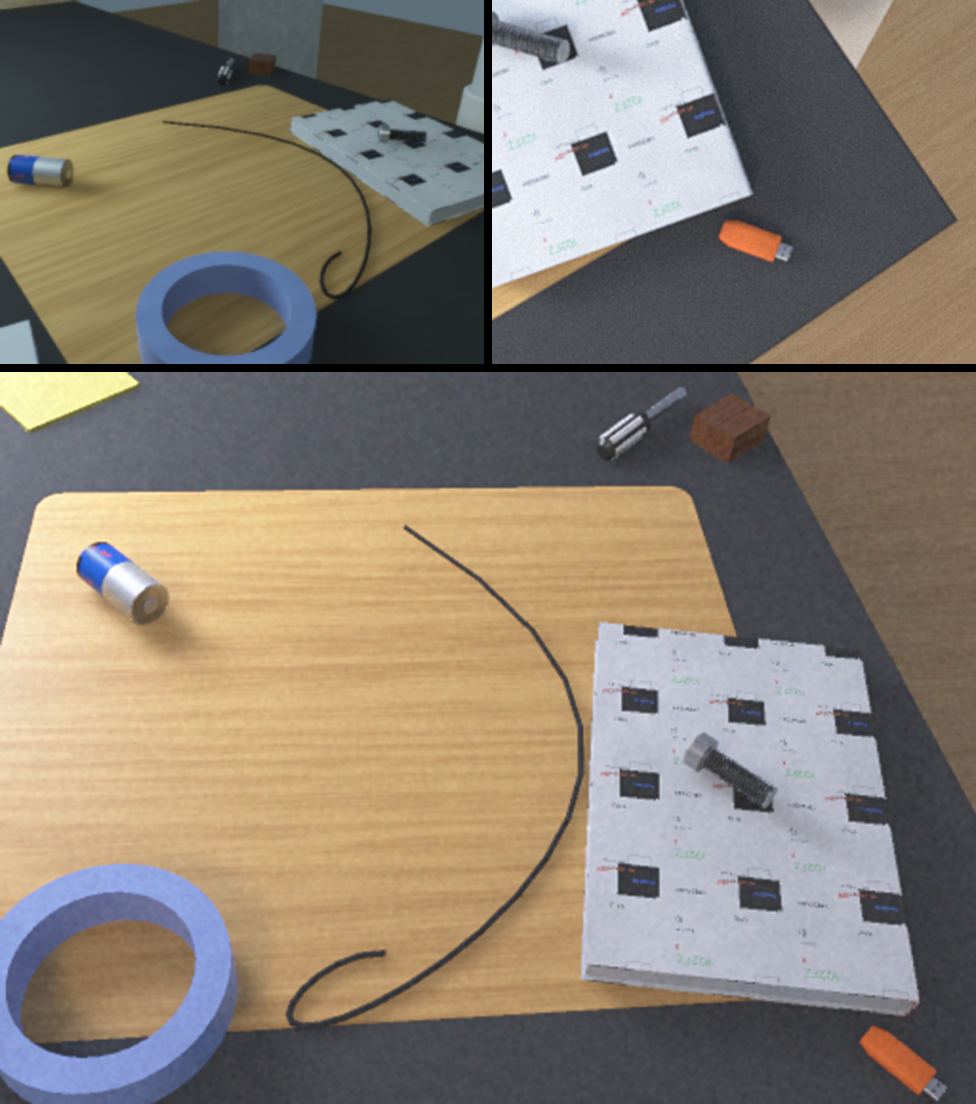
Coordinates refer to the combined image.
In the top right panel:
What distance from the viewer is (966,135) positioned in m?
1.165

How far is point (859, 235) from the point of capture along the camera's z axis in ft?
1.085

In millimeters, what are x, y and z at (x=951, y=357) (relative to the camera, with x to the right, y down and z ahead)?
(417, 338, 1169)

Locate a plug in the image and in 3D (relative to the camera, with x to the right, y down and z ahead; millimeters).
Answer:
(754, 241), at (11, 31, 329)

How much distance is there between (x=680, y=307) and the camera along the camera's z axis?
0.340 meters

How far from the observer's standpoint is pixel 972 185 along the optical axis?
1.164 metres

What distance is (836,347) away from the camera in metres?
1.190

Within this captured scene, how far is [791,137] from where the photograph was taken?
33.4 cm

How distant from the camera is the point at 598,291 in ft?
1.129

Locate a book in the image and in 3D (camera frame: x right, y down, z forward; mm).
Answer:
(516,115), at (-107, -33, 332)

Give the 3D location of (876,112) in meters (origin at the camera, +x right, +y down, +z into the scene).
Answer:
(0.075, -0.037, 0.329)

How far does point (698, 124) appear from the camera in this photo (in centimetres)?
32.3

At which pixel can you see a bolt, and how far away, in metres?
(511, 36), 0.316 metres
